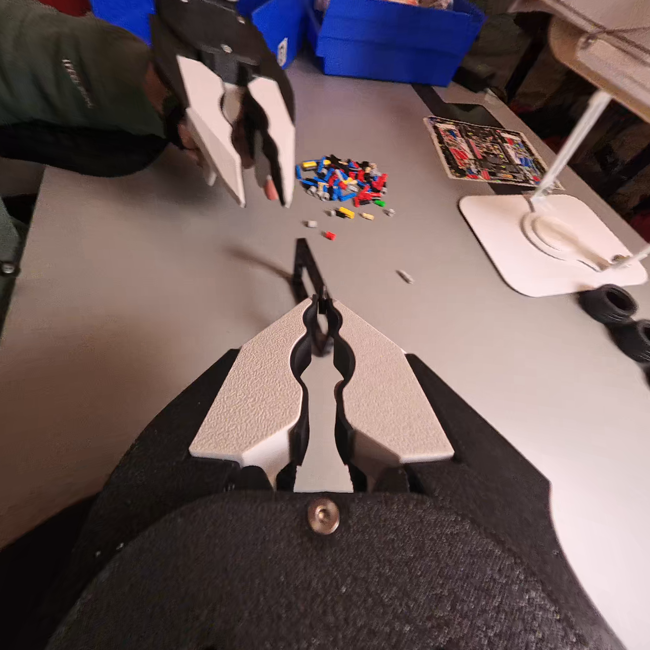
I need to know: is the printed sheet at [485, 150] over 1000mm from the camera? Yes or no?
no
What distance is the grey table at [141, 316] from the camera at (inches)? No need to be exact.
9in from the camera.
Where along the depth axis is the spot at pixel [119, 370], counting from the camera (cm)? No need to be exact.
Its depth is about 21cm.
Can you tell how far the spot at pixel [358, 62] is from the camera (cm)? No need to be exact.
Roughly 49cm from the viewpoint.
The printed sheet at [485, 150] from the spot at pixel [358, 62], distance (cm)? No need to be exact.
Straight line: 28cm.
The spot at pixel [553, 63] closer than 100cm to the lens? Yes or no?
no
